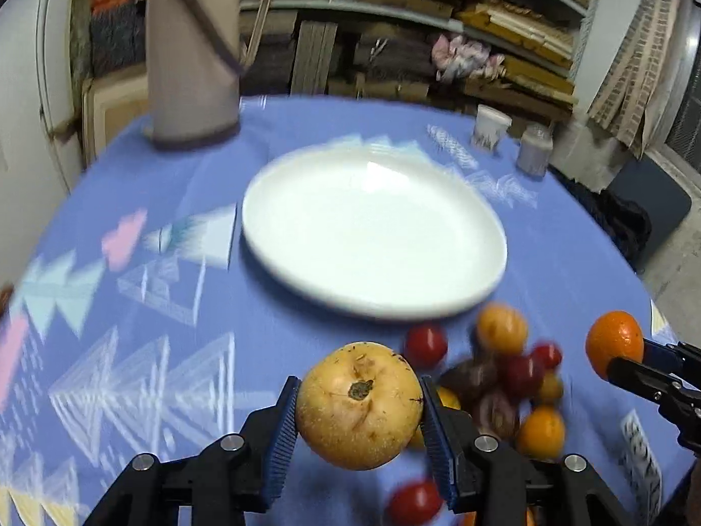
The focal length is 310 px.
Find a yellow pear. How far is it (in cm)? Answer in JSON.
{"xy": [360, 405], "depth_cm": 9.5}
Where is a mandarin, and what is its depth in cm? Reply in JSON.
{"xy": [615, 343], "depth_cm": 14.3}
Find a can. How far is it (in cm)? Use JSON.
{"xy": [536, 150], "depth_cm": 46.2}
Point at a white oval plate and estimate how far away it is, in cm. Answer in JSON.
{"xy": [375, 233], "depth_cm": 30.1}
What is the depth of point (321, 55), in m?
1.048
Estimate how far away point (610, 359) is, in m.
0.146
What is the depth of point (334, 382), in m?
0.101
